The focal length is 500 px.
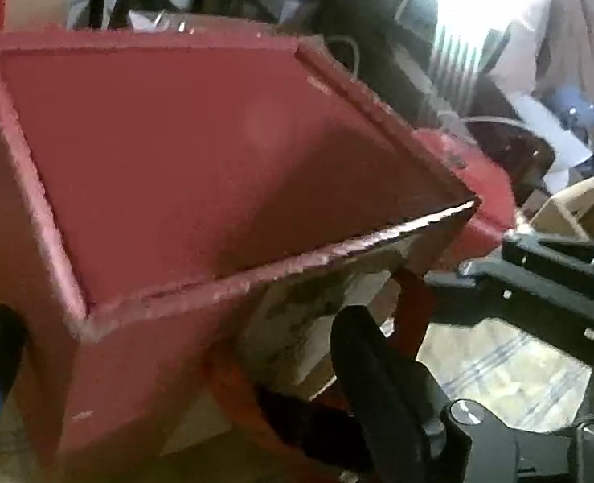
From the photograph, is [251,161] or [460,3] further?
[460,3]

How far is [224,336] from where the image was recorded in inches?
3.86

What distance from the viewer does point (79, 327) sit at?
70 mm

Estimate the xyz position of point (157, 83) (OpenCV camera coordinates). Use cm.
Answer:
(-3.7, -4.3, 12.6)

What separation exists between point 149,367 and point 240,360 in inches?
1.12

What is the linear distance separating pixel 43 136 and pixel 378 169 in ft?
0.294

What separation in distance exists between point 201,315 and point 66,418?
1.50 inches

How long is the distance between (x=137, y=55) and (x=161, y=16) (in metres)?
0.549

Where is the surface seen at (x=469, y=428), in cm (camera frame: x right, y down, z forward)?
(3.2, 3.3, 8.0)

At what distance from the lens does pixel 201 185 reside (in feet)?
0.346

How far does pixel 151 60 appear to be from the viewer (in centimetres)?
13.3

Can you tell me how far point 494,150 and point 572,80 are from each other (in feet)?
3.158

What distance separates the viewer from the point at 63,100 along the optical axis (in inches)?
4.17

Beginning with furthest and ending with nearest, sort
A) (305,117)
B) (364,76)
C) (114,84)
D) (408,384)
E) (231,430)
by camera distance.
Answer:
(364,76) → (231,430) → (305,117) → (114,84) → (408,384)

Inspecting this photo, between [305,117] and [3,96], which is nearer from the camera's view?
[3,96]

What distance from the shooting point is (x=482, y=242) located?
0.856 ft

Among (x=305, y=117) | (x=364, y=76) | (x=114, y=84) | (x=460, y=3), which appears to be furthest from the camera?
(x=364, y=76)

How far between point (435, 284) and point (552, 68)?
1.326 metres

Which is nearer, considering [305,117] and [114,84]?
[114,84]

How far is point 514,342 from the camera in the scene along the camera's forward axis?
0.298 metres

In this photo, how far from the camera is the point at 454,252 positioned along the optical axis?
0.266 m

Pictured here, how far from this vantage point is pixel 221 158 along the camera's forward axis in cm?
11.5

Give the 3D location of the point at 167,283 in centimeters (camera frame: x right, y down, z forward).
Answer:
(-2.2, 0.7, 8.4)
